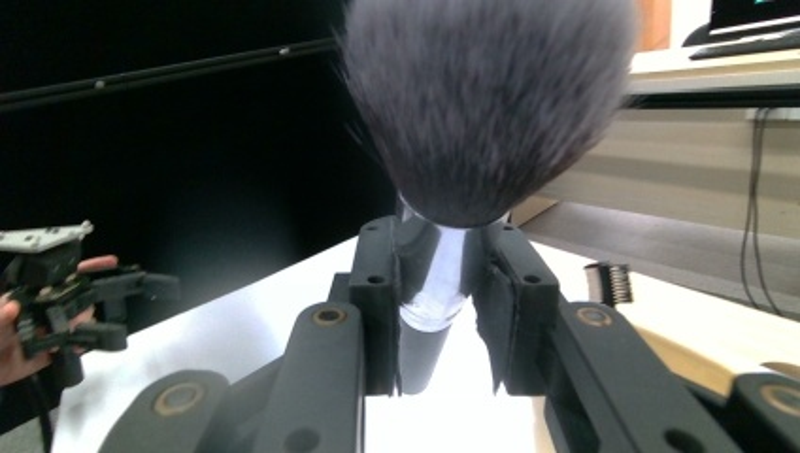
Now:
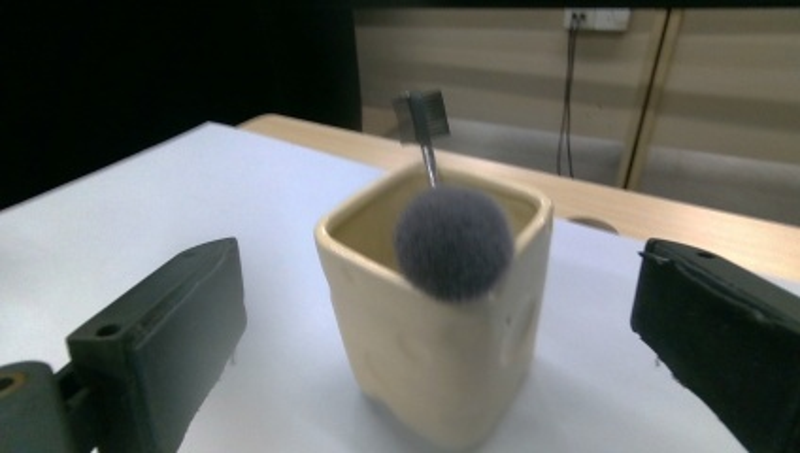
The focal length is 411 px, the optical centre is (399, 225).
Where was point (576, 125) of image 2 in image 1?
[766, 223]
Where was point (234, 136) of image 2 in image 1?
hidden
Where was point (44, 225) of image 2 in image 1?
[276, 298]
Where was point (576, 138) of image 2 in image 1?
[766, 237]
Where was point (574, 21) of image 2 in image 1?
[760, 113]
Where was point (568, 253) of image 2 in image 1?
hidden
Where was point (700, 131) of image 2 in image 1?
out of view
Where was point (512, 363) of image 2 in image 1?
out of view
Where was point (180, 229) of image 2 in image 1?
hidden
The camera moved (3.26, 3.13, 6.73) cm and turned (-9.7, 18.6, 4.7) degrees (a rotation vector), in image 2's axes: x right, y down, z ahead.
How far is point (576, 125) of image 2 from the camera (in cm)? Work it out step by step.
Same point in image 1: (766, 223)
Lens distortion: small
Corrected for the turn = (766, 223) rotated by (9.7, -18.6, -4.7) degrees = (575, 139)
Shift in y = 139 - 125 = 14 px
Pixels from centre = 139 - 225 = -86 px
Depth = (focal length * move down - pixels from centre * move ahead) / shift = (411 * 3.13 - (-86) * 6.73) / 14 = (1286.43 - (-578.78)) / 14 = 1865.21 / 14 = 133.2 cm
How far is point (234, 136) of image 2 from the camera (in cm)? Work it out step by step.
Same point in image 1: hidden, so can't triangulate
Depth ≈ 55.5 cm
